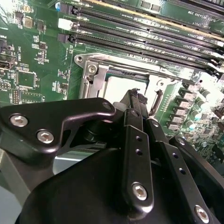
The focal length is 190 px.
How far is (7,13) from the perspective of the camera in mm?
145

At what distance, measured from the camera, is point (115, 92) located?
0.18 metres

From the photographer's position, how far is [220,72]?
17.0 cm

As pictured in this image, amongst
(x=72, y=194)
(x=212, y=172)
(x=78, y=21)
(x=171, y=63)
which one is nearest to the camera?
(x=72, y=194)

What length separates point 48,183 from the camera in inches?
2.55

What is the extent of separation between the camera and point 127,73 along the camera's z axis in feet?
0.58

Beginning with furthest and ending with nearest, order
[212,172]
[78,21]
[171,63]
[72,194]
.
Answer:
[171,63], [78,21], [212,172], [72,194]

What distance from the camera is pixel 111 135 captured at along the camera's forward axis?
0.11 meters

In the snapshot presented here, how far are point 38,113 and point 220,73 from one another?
164 millimetres

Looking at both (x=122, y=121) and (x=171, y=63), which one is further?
(x=171, y=63)

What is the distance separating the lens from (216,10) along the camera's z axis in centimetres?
14.6

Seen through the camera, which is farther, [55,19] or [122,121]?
[55,19]

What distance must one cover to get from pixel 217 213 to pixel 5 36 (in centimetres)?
18.8

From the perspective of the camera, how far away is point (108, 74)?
0.567 ft

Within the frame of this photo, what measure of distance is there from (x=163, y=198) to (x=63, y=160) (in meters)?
0.16

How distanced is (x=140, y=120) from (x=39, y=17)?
115 millimetres

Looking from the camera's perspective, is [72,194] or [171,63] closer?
[72,194]

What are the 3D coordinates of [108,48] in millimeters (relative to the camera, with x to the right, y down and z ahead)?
(-3, -56, 162)

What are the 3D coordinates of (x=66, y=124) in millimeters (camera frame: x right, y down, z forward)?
(-21, 6, 88)

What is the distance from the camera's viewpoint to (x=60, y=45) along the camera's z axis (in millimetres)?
161

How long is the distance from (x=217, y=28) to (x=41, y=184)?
18.5cm

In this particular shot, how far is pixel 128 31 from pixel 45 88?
0.09 meters

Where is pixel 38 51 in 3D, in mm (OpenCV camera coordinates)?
(-64, -53, 162)
